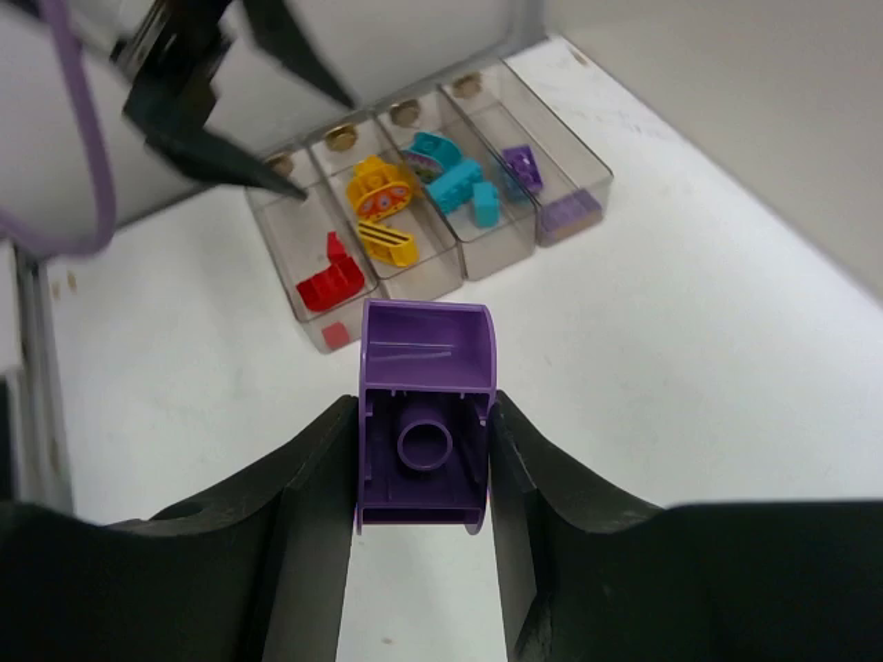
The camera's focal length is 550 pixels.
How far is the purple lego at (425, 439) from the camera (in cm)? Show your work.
Actual size ≈ 5.6 cm
Opposite edges: (423, 522), (429, 303)
Size in pixels = sqrt((429 - 423)^2 + (522 - 303)^2) = 219 px
Depth = focal length * actual size / size in pixels = 550 * 5.6 / 219 = 14.1 cm
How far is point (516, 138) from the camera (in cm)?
62.0
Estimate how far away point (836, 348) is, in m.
0.445
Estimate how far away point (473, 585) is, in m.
0.393
